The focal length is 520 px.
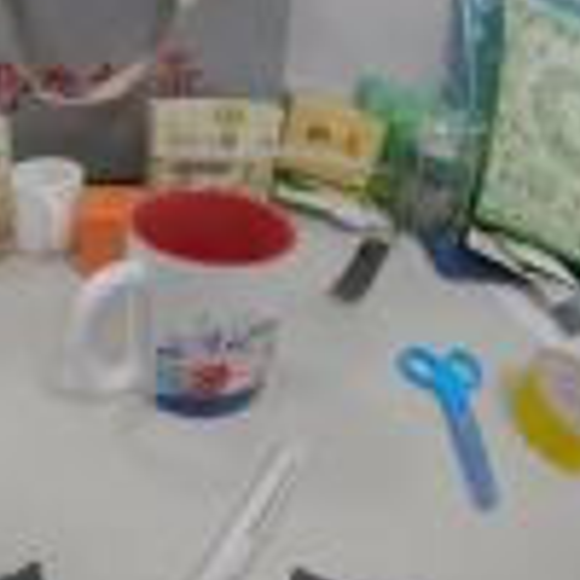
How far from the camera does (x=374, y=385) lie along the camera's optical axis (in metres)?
0.306

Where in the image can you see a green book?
(565, 118)

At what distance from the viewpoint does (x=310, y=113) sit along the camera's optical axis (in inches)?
18.43

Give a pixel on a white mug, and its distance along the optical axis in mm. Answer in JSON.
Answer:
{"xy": [194, 304], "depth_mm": 215}

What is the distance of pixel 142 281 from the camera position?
0.216 meters

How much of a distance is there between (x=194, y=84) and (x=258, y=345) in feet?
0.844

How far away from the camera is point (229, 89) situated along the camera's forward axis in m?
0.411

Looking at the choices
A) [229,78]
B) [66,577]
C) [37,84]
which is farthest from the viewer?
[229,78]

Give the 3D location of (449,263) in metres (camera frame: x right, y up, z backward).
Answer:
(0.150, 0.026, -0.456)

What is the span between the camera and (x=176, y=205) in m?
0.264

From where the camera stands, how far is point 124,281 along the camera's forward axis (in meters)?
0.210

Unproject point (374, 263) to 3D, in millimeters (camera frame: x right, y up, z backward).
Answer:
(70, 22, -416)

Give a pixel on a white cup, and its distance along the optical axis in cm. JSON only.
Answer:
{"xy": [43, 205], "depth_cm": 32.6}

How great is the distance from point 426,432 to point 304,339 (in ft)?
0.325

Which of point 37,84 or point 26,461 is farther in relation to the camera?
point 37,84

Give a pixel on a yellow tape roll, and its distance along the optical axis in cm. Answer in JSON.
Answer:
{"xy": [565, 408], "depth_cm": 27.6}

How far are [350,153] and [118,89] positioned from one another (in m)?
0.231

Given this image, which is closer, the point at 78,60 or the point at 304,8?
the point at 78,60

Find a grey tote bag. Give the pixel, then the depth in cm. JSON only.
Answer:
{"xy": [107, 55], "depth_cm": 34.9}

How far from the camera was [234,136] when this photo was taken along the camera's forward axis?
37.3 cm

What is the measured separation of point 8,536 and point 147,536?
0.203ft

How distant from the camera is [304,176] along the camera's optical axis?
1.618ft
